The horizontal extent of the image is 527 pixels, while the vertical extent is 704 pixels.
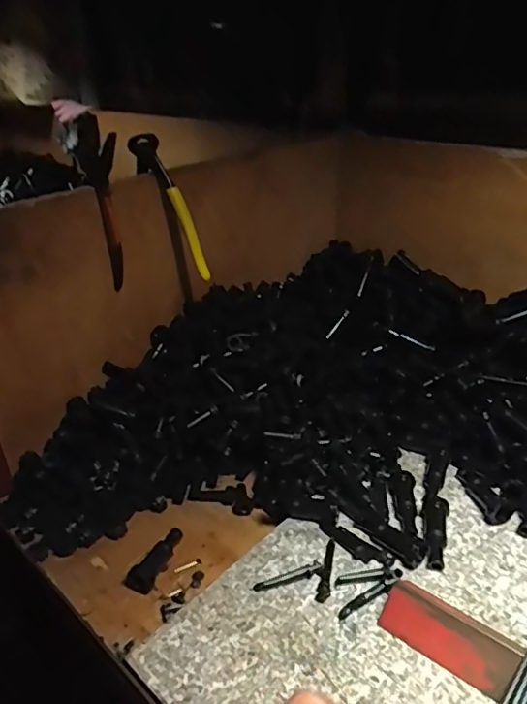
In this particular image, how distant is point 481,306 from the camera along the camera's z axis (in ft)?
2.345

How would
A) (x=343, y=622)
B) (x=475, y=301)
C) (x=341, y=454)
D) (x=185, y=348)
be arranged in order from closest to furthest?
(x=343, y=622) → (x=341, y=454) → (x=185, y=348) → (x=475, y=301)

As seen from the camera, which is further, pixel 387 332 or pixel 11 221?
pixel 387 332

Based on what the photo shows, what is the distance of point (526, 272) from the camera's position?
0.696 meters

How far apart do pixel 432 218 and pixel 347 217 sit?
14.6 centimetres

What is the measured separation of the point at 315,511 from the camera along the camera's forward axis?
1.701 ft

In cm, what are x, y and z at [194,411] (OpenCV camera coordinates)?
(-7.6, 6.5, 60.4)

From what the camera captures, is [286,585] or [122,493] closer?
[286,585]

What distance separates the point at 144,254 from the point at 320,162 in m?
0.338

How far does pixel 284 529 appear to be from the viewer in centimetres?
51.4

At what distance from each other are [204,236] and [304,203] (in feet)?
0.731

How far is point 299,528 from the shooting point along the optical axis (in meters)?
0.516

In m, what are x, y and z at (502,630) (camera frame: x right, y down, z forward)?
(0.182, 0.213, 0.422)

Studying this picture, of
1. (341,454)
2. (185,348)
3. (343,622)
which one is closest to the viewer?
(343,622)

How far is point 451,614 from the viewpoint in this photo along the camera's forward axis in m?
0.407

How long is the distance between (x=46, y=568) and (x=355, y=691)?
297mm

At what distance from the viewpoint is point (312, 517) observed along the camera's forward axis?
518 mm

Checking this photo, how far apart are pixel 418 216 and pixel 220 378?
38.2 cm

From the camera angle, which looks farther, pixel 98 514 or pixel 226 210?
pixel 226 210

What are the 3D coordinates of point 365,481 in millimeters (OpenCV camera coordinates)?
(104, 132, 562)

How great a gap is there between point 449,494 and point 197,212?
0.402m

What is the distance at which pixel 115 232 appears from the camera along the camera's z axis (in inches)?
22.27

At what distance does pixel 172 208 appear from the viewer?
2.025 feet
